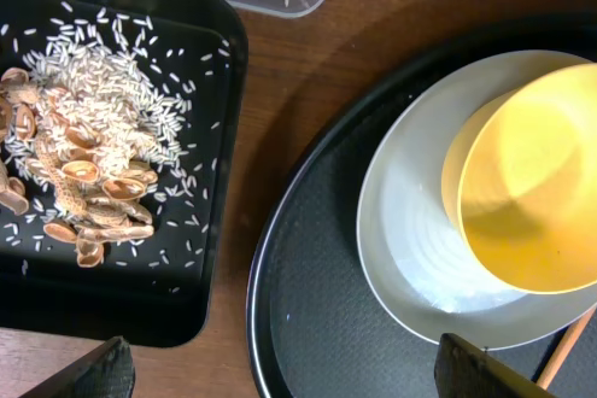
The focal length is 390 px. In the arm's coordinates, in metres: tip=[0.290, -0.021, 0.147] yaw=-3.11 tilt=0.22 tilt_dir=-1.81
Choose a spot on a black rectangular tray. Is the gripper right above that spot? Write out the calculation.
Black rectangular tray: at (103, 302)
Spot straight below the gripper: (272, 218)
Offset right in the image: about -0.108 m
Offset up in the image: about -0.059 m
Image right, in the arm's axes = (cos(yaw), sin(yaw)) = (cos(-3.11), sin(-3.11)) = (-1.000, -0.032)
Image up, in the arm's axes = (-sin(yaw), cos(yaw)) = (0.032, -1.000)
Move = offset right * image right + offset up * image up = -0.108 * (-1.000, -0.032) + (-0.059) * (0.032, -1.000) = (0.106, 0.062) m
Goal = tip + move = (0.290, -0.021) + (0.106, 0.062) = (0.396, 0.041) m
Distance to move = sqrt(0.106^2 + 0.062^2) = 0.123 m
Lined up (within 0.02 m)? 0.123 >= 0.02, so no
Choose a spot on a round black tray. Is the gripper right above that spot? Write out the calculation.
Round black tray: at (341, 367)
Spot straight below the gripper: (272, 218)
Offset right in the image: about 0.051 m
Offset up in the image: about -0.117 m
Image right, in the arm's axes = (cos(yaw), sin(yaw)) = (cos(-3.11), sin(-3.11)) = (-1.000, -0.032)
Image up, in the arm's axes = (-sin(yaw), cos(yaw)) = (0.032, -1.000)
Move = offset right * image right + offset up * image up = 0.051 * (-1.000, -0.032) + (-0.117) * (0.032, -1.000) = (-0.055, 0.115) m
Goal = tip + move = (0.290, -0.021) + (-0.055, 0.115) = (0.235, 0.094) m
Distance to move = sqrt((-0.055)^2 + 0.115^2) = 0.127 m
Lined up (within 0.02 m)? 0.127 >= 0.02, so no
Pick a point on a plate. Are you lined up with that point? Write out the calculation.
Plate: at (438, 293)
Spot straight below the gripper: (272, 218)
Offset right in the image: about 0.114 m
Offset up in the image: about -0.058 m
Image right, in the arm's axes = (cos(yaw), sin(yaw)) = (cos(-3.11), sin(-3.11)) = (-1.000, -0.032)
Image up, in the arm's axes = (-sin(yaw), cos(yaw)) = (0.032, -1.000)
Move = offset right * image right + offset up * image up = 0.114 * (-1.000, -0.032) + (-0.058) * (0.032, -1.000) = (-0.116, 0.054) m
Goal = tip + move = (0.290, -0.021) + (-0.116, 0.054) = (0.174, 0.033) m
Distance to move = sqrt((-0.116)^2 + 0.054^2) = 0.128 m
Lined up (within 0.02 m)? 0.128 >= 0.02, so no
